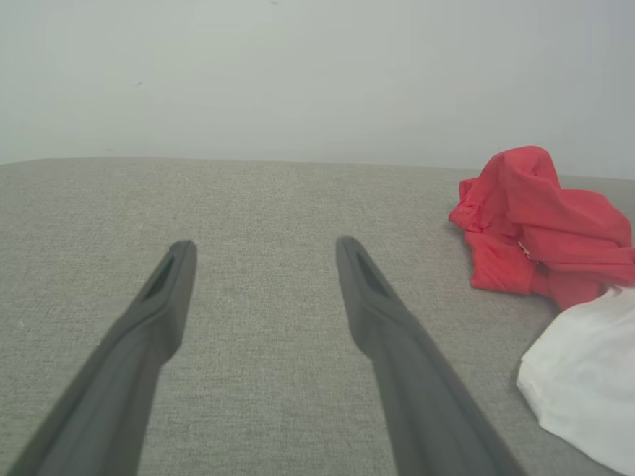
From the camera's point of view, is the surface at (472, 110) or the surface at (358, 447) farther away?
The surface at (472, 110)
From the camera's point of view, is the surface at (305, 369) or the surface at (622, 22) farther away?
The surface at (622, 22)
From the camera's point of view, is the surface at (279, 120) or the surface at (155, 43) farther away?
The surface at (279, 120)
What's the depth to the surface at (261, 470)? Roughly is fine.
17 cm
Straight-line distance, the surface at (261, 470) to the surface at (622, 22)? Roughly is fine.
75 cm
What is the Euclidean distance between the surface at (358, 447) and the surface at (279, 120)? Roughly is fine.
49 cm
